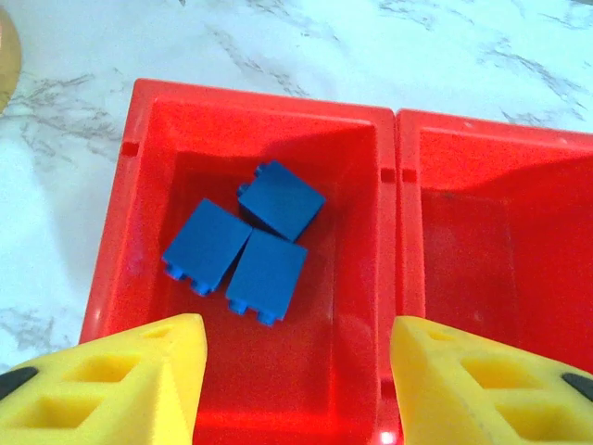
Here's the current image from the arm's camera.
### How much is the width of the blue lego seen at (281, 204) (millimetres)?
Probably around 39 millimeters.

### Would you mind estimating how wide the blue brick seen at (264, 280) is (millimetres)?
I'd put it at 32 millimeters.

### Checking: how far is the blue lego seen at (281, 204) from my camera right now (millimetres)?
200 millimeters.

### How far off is the blue lego seen at (281, 204) from the blue brick seen at (264, 280) (millimetres)?
My estimate is 42 millimeters.

